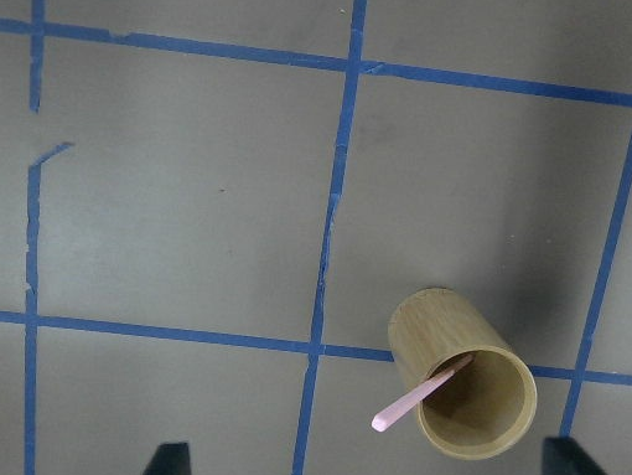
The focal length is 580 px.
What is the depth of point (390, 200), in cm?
47.8
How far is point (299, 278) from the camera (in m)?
0.491
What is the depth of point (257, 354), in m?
0.505
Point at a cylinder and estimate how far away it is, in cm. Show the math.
Pixel: (478, 414)
Endpoints: (396, 311), (514, 443)
Apparent size = √((514 − 396)² + (443 − 311)²) = 177 px
Real size ≈ 14.0 cm
Distance from the camera = focal length × real size / apparent size = 580 × 14.0 / 177 = 45.9 cm
